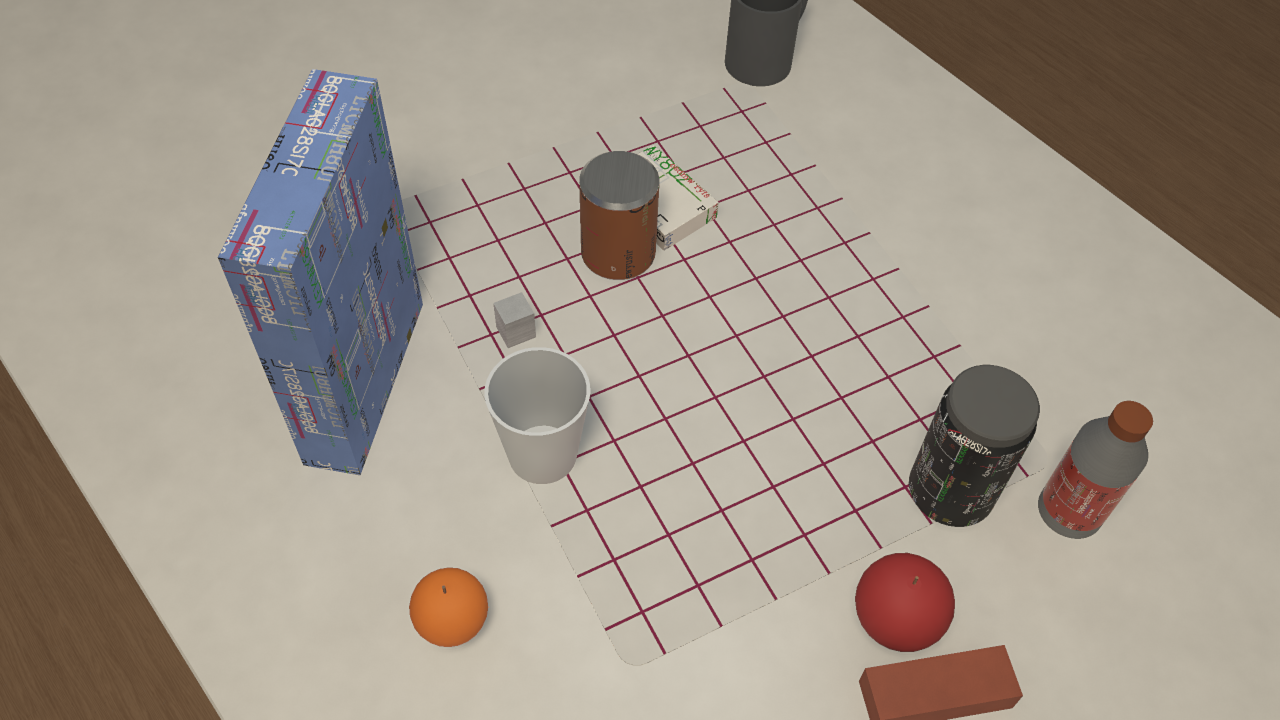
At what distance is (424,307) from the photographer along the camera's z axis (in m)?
1.163

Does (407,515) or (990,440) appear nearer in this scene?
(990,440)

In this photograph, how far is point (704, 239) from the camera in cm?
121.8

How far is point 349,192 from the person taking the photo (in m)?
0.910

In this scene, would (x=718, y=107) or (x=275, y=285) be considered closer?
(x=275, y=285)

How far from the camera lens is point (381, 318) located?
104.1 centimetres

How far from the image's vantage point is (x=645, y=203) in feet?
3.617

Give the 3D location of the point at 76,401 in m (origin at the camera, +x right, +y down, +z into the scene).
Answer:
(-0.508, 0.037, 1.093)

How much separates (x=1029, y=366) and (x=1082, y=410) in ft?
0.206

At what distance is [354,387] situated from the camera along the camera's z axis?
39.34 inches

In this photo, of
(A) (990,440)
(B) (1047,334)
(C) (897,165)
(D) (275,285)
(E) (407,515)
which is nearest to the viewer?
(D) (275,285)

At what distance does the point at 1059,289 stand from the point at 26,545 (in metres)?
1.708

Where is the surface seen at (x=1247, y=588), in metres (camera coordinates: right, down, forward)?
(0.510, 0.192, 1.017)

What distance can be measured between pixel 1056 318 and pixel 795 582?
1.284 feet

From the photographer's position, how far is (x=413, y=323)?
1.142 meters

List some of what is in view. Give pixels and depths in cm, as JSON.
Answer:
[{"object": "cup", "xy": [539, 405], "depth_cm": 106.3}, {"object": "block", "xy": [942, 686], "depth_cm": 93.2}]

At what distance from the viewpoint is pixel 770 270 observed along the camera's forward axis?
119.7 cm

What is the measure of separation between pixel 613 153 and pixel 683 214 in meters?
0.110
